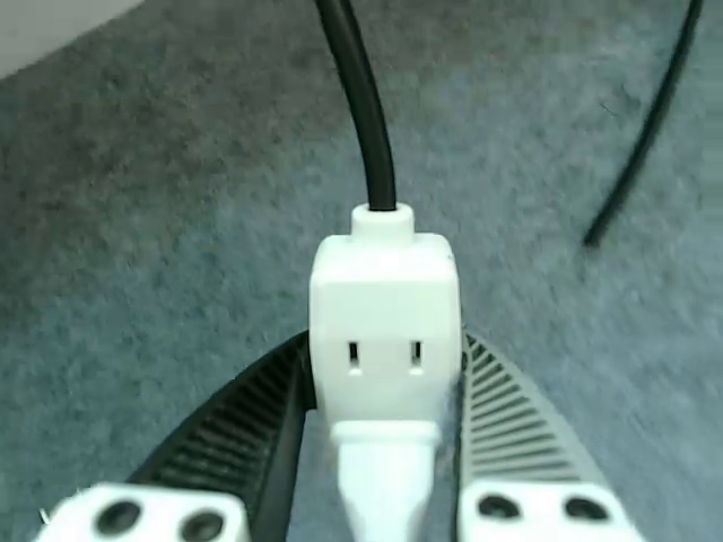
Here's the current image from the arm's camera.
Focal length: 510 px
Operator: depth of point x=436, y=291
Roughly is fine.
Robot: 11cm
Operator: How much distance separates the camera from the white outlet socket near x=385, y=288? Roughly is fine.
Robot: 11cm
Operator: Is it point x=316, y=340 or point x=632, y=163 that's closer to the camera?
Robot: Point x=316, y=340
